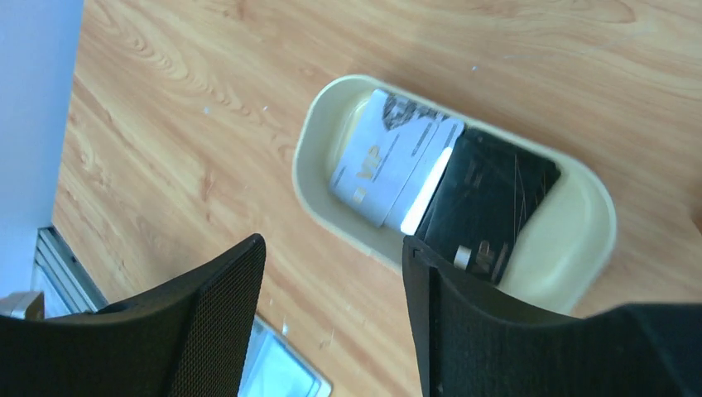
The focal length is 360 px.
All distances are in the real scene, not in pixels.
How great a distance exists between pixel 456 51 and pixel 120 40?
0.420 m

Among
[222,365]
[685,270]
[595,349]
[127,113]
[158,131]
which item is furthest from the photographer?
[127,113]

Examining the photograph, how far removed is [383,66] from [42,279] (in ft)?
2.457

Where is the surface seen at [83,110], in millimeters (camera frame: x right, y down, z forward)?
(-380, -124, 507)

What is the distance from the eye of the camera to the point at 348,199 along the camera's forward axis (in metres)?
0.275

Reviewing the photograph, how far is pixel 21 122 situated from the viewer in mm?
518

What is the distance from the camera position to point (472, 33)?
0.226 m

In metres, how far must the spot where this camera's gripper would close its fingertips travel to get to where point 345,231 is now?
0.094

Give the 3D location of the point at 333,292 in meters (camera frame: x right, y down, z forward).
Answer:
(-0.012, 0.083, 0.307)

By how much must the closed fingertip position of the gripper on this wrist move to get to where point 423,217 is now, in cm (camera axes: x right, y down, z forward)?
(5.8, -0.5, 9.6)

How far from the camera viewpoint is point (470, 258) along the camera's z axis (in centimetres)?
23.0

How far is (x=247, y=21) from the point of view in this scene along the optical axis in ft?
1.068

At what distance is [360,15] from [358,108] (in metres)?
0.071

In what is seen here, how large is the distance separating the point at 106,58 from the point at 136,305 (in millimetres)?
513

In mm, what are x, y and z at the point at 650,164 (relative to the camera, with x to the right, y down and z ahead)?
(161, -17, 187)

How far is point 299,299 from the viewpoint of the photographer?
328 mm

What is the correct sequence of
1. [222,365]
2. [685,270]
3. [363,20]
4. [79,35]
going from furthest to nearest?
[79,35]
[363,20]
[685,270]
[222,365]

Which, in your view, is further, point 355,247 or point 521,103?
point 355,247

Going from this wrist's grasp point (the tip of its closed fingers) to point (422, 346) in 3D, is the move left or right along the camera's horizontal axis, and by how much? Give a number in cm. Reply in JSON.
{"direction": "right", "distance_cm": 2.9}

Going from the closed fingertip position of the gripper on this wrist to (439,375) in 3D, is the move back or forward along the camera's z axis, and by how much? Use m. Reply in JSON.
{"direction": "back", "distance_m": 0.060}

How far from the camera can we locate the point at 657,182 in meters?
0.186

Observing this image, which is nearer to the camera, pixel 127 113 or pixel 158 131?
pixel 158 131

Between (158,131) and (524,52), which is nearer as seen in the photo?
(524,52)

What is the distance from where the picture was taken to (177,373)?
0.072 m

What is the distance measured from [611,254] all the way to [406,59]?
0.176 m

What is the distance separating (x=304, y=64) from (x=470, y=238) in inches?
7.56

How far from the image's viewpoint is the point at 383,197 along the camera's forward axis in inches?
10.20
